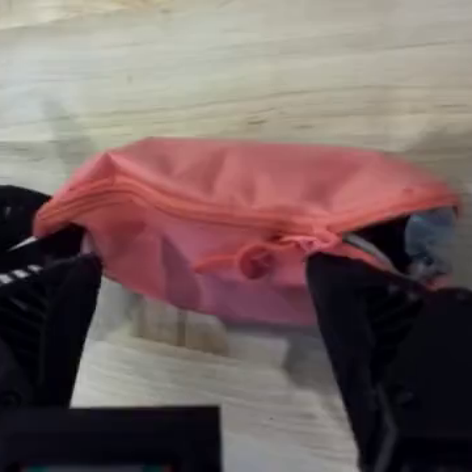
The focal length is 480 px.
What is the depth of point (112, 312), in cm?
34.4
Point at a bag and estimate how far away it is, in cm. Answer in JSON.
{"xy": [249, 230], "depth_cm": 21.3}
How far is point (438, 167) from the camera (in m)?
0.245
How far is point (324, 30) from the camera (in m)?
0.271
